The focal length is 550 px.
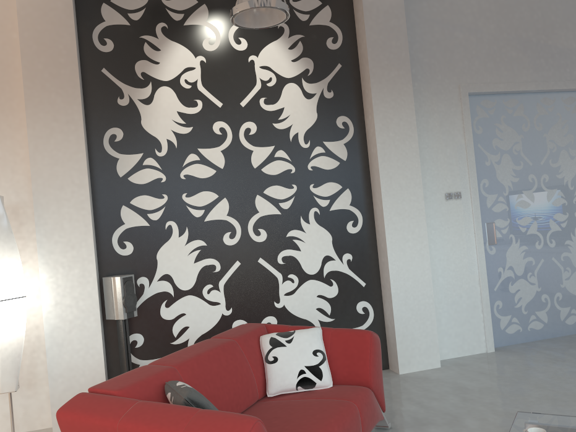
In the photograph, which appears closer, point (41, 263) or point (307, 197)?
point (41, 263)

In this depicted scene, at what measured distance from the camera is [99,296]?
13.9 ft

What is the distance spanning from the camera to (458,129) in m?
5.22

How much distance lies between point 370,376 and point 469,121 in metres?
2.95

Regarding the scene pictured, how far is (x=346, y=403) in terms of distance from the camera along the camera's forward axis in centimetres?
298

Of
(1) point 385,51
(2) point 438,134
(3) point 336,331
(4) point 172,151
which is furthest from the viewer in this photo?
(2) point 438,134

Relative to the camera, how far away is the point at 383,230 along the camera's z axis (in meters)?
4.81

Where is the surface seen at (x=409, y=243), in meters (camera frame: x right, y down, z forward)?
(1.07, 0.24, 4.83)

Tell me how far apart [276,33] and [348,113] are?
945 millimetres

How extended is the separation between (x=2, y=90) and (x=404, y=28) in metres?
3.40

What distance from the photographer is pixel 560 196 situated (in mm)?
5593

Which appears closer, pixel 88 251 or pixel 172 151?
pixel 88 251

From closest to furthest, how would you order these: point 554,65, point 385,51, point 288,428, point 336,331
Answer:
point 288,428
point 336,331
point 385,51
point 554,65

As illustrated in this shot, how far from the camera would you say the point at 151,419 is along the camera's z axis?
216cm

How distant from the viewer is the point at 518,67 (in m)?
5.42

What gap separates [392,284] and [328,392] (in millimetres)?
1776

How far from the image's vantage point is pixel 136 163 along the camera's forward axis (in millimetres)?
4460

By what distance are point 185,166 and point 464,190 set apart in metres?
2.62

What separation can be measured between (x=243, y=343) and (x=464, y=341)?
105 inches

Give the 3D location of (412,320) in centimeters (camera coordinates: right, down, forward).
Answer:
(109, 92, 481)

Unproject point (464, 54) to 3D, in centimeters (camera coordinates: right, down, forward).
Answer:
(170, -155, 527)

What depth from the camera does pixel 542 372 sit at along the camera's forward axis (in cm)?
445
